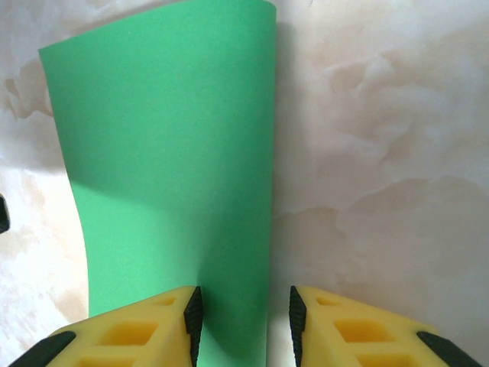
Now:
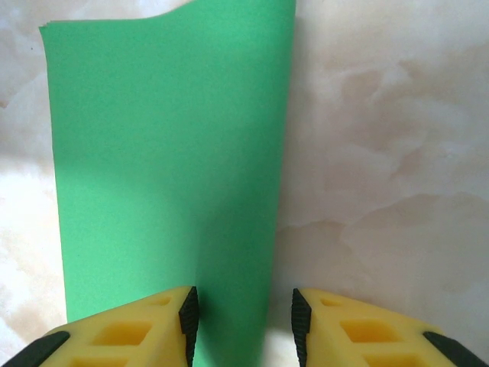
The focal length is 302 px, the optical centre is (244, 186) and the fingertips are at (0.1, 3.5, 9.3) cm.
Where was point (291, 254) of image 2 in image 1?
[289, 241]
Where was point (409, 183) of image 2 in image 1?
[398, 168]
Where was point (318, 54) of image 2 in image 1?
[308, 53]
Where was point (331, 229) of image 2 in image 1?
[326, 215]
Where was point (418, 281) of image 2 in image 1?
[412, 265]
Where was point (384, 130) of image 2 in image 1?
[371, 118]
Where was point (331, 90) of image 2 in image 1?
[320, 85]
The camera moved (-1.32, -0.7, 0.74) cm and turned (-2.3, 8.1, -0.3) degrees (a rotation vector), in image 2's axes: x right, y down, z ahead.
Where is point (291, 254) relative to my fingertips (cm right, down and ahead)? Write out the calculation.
Same point in image 1: (289, 241)
Lens distortion: small
Without the rotation = (289, 241) rotated by (2.3, -8.1, 0.3) degrees = (246, 228)
Parallax in x = 246 - 291 = -45 px
Pixels from centre = 246 - 244 = 2 px
Depth = (focal length * move right - pixels from centre * move ahead) / parallax = (302 * (-1.32) - 2 * 0.74) / (-45) = (-398.64 - 1.48) / (-45) = -400.12 / (-45) = 8.9 cm
Right of the camera = (x - centre x) * depth / focal length = (291 - 244) * 8.9 / 302 = 1.4 cm
Down from the camera = (y - centre y) * depth / focal length = (254 - 186) * 8.9 / 302 = 2.0 cm
From the fingertips = (right, down, depth) - fingertips = (1.4, 2.0, 8.9) - (0.1, 3.5, 9.3) = (1.3, -1.5, -0.4) cm
Would closing now pinch that exact spot? maybe
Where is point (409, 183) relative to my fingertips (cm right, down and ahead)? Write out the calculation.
Same point in image 1: (398, 168)
Lens distortion: small
Without the rotation = (398, 168) rotated by (2.3, -8.1, 0.3) degrees = (348, 158)
Parallax in x = 348 - 409 = -61 px
Pixels from centre = 348 - 244 = 104 px
Depth = (focal length * move right - pixels from centre * move ahead) / parallax = (302 * (-1.32) - 104 * 0.74) / (-61) = (-398.64 - 76.96) / (-61) = -475.6 / (-61) = 7.8 cm
Right of the camera = (x - centre x) * depth / focal length = (409 - 244) * 7.8 / 302 = 4.3 cm
Down from the camera = (y - centre y) * depth / focal length = (183 - 186) * 7.8 / 302 = -0.1 cm
From the fingertips = (right, down, depth) - fingertips = (4.3, -0.1, 7.8) - (0.1, 3.5, 9.3) = (4.2, -3.6, -1.5) cm
Would closing now pinch that exact spot? no
